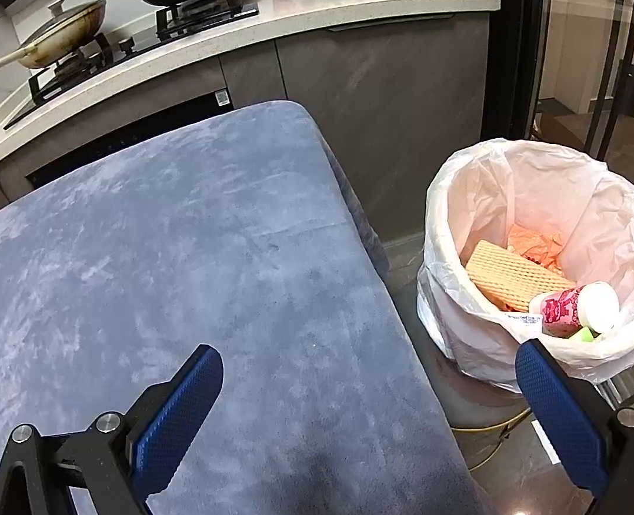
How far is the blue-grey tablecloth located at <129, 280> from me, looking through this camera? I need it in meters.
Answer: 0.298 m.
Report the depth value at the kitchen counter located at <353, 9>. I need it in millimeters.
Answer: 602 mm.
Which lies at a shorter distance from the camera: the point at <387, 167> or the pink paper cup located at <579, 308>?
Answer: The pink paper cup located at <579, 308>.
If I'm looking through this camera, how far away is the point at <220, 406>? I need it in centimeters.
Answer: 21.5 cm.
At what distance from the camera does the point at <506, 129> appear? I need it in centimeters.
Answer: 81.6 cm.
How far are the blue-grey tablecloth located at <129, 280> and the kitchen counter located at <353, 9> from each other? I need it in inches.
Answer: 25.3 in.
